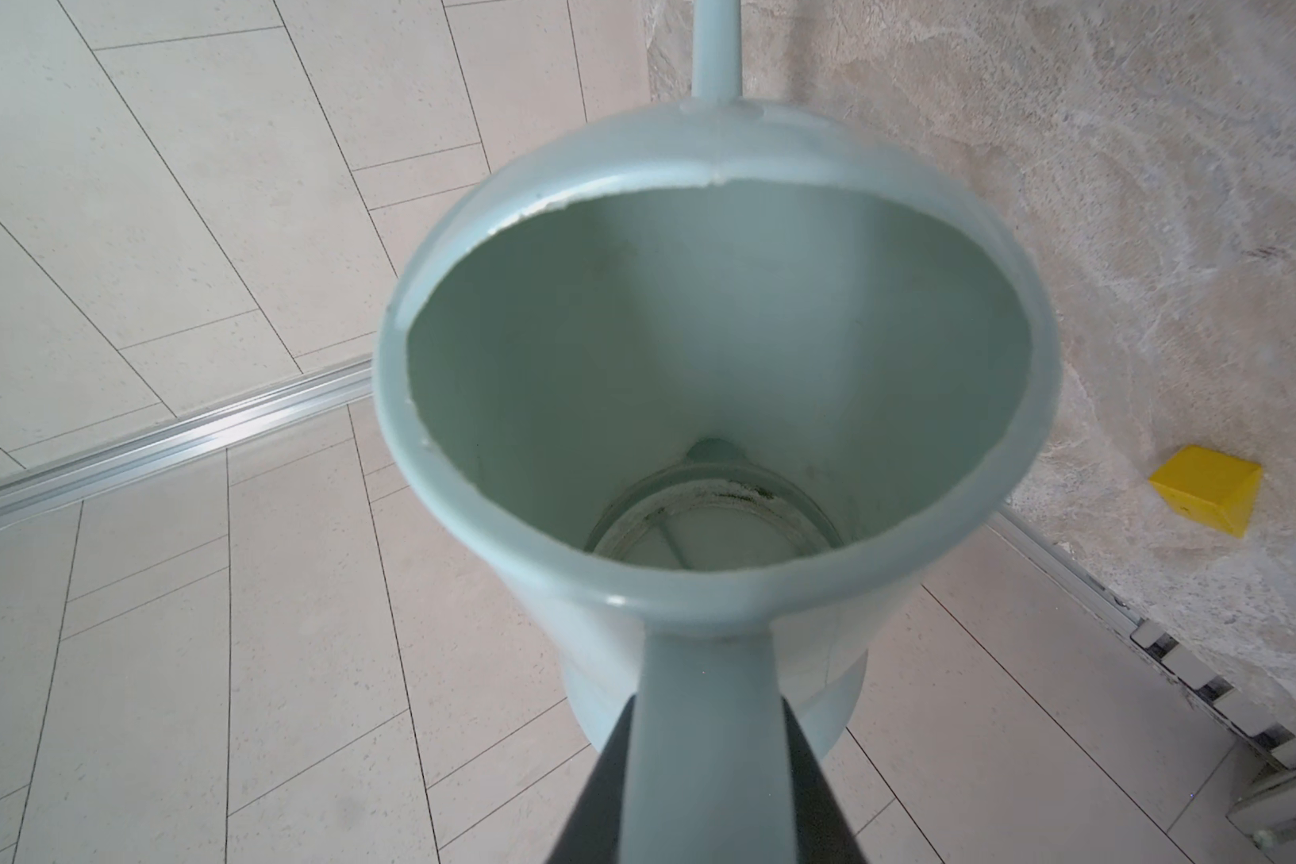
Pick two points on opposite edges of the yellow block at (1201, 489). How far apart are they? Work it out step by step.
Actual span ≈ 3.4 cm
Opposite edges: (1192, 520), (1214, 450)
Apparent span = √((1214 - 1192)² + (520 - 450)²) = 73 px
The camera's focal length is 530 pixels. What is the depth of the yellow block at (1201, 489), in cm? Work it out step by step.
Distance = focal length × actual span / apparent span = 530 × 3.4 / 73 = 24.7 cm
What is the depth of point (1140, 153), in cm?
24.4
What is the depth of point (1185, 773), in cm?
33.0
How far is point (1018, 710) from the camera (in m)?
0.358
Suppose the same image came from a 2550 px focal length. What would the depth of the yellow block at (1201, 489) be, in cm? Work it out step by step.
Distance = focal length × actual span / apparent span = 2550 × 3.4 / 73 = 118.8 cm
